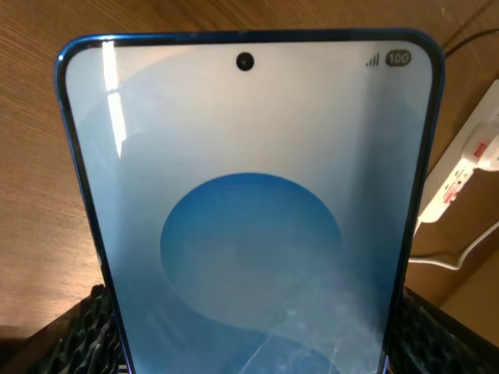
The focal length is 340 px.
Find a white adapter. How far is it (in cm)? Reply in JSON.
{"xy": [481, 145], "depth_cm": 40.8}
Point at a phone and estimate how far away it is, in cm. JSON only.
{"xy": [251, 134], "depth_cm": 7.0}
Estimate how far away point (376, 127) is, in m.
0.07
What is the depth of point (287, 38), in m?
0.06
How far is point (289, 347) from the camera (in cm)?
9.1
